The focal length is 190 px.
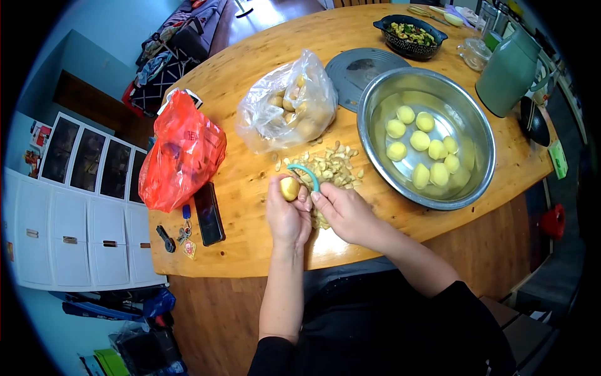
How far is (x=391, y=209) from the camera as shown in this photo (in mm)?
371

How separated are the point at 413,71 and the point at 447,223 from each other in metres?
0.336

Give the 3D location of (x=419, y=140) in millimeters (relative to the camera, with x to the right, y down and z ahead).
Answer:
(250, -112, 332)

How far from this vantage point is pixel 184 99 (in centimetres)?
39.5

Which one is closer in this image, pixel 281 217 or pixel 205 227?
pixel 281 217

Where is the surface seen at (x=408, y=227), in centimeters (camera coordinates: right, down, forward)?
(23.1, 6.9, 35.3)

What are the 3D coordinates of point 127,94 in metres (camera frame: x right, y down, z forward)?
(-2.464, -1.441, 1.645)

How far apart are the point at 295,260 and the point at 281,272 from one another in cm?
3.6

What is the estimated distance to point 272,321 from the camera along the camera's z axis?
340 mm

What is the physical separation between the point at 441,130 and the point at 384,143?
0.150 m

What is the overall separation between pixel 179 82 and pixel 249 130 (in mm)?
829

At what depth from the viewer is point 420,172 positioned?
0.322 metres

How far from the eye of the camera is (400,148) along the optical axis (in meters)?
0.346

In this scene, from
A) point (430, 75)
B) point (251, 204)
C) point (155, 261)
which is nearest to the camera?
point (430, 75)

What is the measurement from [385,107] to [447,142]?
16.6 centimetres

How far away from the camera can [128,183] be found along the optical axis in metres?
1.387

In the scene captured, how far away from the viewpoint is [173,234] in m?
0.537

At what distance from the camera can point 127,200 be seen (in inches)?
51.33

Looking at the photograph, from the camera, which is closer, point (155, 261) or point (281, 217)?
point (281, 217)

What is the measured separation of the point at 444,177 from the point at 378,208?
6.31 inches

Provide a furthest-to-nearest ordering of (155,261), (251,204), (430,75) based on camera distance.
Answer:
(155,261)
(251,204)
(430,75)

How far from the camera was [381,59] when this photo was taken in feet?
1.397
